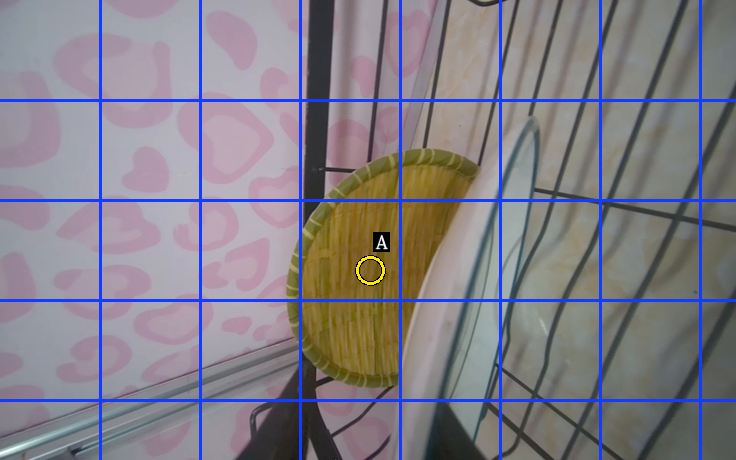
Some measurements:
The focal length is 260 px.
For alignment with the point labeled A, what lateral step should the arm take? Right by 1.1 centimeters.
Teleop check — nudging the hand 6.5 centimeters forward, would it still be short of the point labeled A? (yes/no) Yes.
